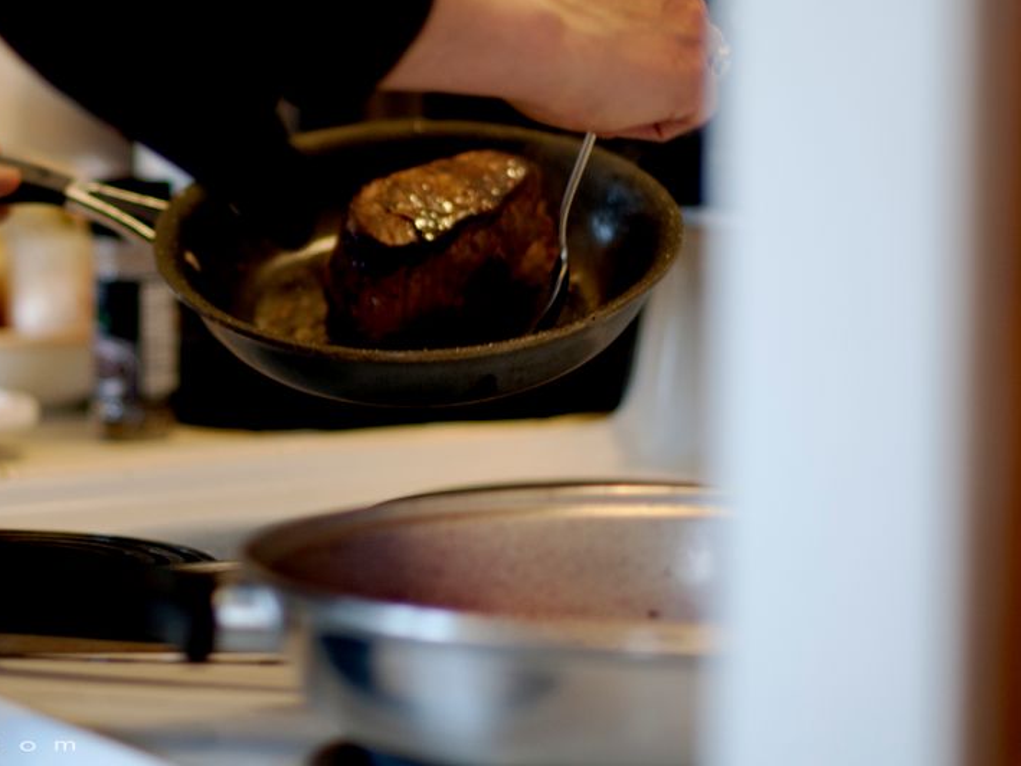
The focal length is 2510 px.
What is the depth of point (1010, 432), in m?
0.763
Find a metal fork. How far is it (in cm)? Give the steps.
Pixel: (565, 236)
Edge pixels: (542, 329), (588, 131)
Apparent span = √((588 - 542)² + (329 - 131)²) = 203 px
True span ≈ 9.7 cm
Depth = focal length · true span / apparent span = 2510 · 9.7 / 203 = 119.9 cm
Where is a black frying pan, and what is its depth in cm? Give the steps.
Pixel: (285, 274)
Edge pixels: (15, 197), (663, 268)
Apparent span = √((663 - 15)² + (268 - 197)²) = 652 px
True span ≈ 31.6 cm
Depth = focal length · true span / apparent span = 2510 · 31.6 / 652 = 121.7 cm
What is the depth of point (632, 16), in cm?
110.6
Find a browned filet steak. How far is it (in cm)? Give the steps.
Pixel: (442, 254)
Edge pixels: (330, 313), (545, 203)
Apparent span = √((545 - 330)² + (313 - 203)²) = 242 px
True span ≈ 11.4 cm
Depth = focal length · true span / apparent span = 2510 · 11.4 / 242 = 118.2 cm
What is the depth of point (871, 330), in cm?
76.8
